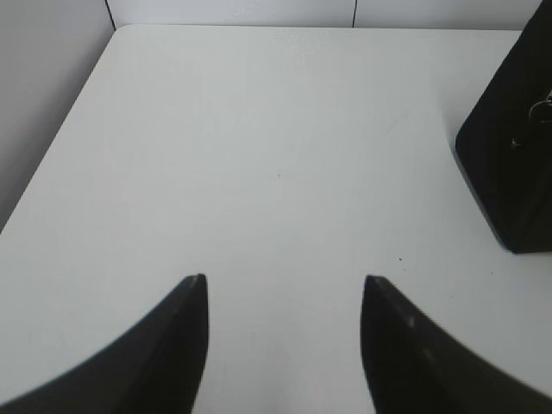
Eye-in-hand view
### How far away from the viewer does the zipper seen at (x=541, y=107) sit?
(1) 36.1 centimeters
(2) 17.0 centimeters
1

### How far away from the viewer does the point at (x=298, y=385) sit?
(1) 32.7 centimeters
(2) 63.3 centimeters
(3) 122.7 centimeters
1

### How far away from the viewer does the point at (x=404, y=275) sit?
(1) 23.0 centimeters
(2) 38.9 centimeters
2

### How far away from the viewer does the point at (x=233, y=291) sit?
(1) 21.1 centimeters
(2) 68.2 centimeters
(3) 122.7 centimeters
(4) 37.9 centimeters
4

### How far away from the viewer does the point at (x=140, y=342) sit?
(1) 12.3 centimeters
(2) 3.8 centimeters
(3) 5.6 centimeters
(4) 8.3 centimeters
4

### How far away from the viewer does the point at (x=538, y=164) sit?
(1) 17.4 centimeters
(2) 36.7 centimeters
2

